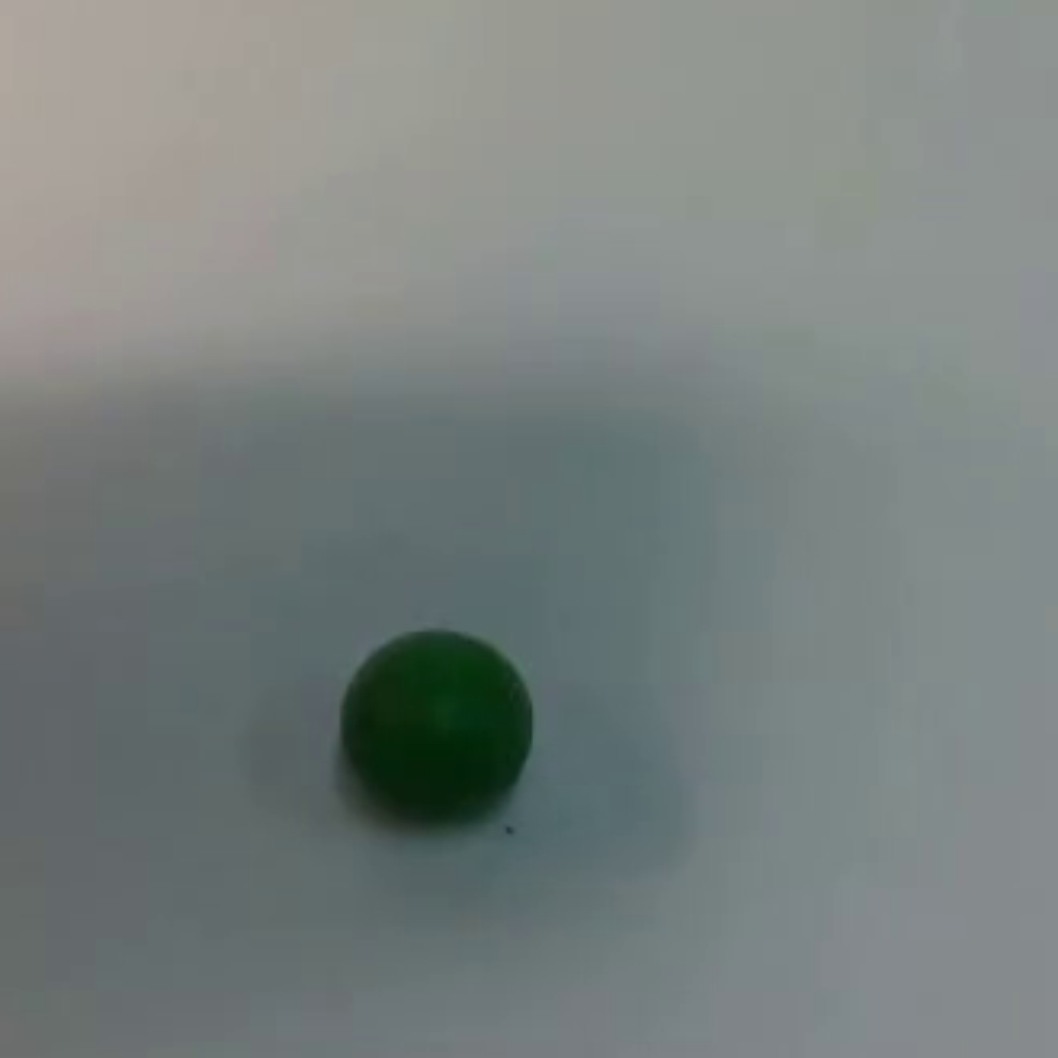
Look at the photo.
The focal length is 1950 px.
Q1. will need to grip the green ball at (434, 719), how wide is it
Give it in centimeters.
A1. 4.3cm

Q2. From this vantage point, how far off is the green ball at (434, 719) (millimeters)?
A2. 430mm

